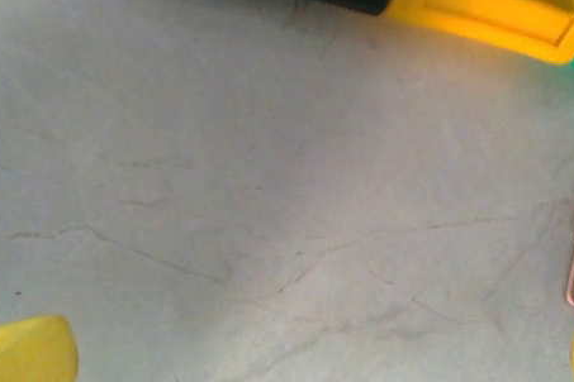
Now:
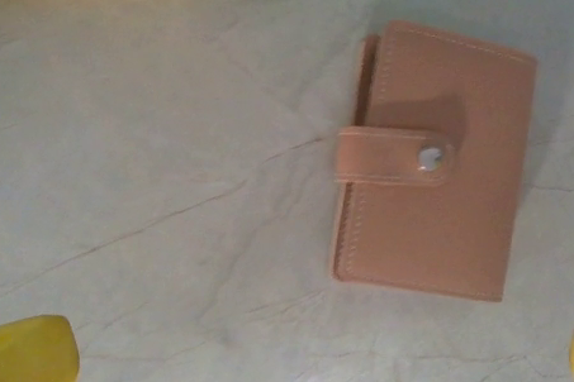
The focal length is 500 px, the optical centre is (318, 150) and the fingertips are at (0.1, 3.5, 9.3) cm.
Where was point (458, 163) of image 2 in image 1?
out of view
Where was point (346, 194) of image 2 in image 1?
out of view
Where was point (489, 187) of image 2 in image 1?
out of view
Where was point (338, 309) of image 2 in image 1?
[566, 327]
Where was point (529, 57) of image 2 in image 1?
out of view
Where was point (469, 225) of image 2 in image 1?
out of view
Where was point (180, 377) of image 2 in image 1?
[467, 342]
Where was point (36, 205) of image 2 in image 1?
[409, 184]
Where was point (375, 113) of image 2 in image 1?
out of view
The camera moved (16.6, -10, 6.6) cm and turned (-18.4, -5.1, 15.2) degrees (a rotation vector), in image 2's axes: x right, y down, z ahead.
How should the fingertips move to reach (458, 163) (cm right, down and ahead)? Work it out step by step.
In image 1: out of view, so can't triangulate
Estimated depth ≈ 19.9 cm
Right of the camera = (x − centre x) × depth ÷ focal length = (458 − 318) × 19.9 ÷ 500 = 5.6 cm
Down from the camera = (y − centre y) × depth ÷ focal length = (163 − 150) × 19.9 ÷ 500 = 0.5 cm
Offset = (right, down, depth) − fingertips = (5.6, 0.5, 19.9) − (0.1, 3.5, 9.3) = (5.5, -3.0, 10.6) cm
Between the fingers? no
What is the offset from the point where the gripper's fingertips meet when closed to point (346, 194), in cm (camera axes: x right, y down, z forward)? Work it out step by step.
In image 1: out of view, so can't triangulate
Estimated depth ≈ 20.1 cm
Right of the camera = (x − centre x) × depth ÷ focal length = (346 − 318) × 20.1 ÷ 500 = 1.1 cm
Down from the camera = (y − centre y) × depth ÷ focal length = (194 − 150) × 20.1 ÷ 500 = 1.8 cm
Offset = (right, down, depth) − fingertips = (1.1, 1.8, 20.1) − (0.1, 3.5, 9.3) = (1.0, -1.7, 10.8) cm
Between the fingers? no
